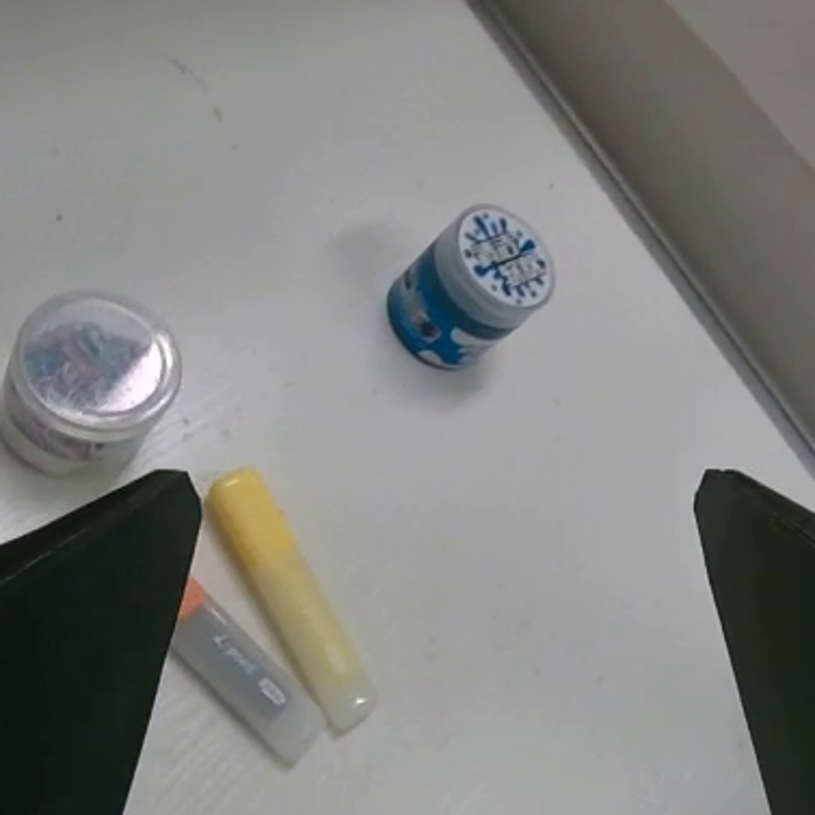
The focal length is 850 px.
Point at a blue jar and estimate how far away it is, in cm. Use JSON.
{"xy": [483, 275], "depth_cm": 42.1}
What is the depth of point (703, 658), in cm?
49.6
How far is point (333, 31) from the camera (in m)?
0.536
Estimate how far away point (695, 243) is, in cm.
68.6
